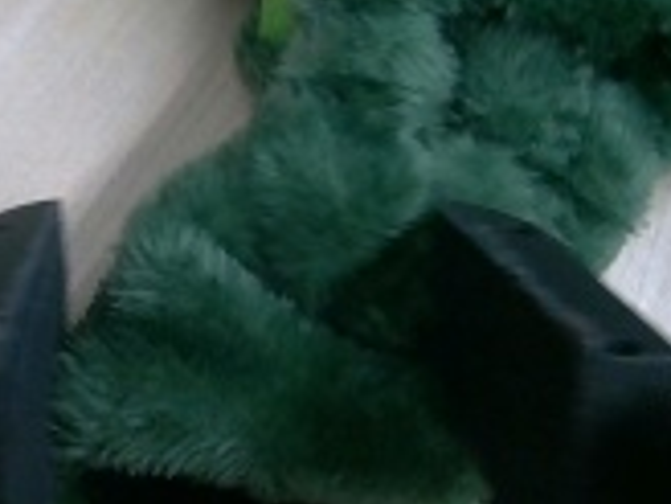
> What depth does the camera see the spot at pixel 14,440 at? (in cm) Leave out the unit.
7.0
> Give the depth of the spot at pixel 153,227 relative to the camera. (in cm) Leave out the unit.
8.9
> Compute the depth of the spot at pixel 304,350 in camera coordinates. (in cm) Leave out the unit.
9.2
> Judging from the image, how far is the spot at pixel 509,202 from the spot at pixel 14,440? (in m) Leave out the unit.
0.058
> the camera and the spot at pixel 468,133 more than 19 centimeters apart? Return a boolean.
false
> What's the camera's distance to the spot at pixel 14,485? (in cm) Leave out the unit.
7.0
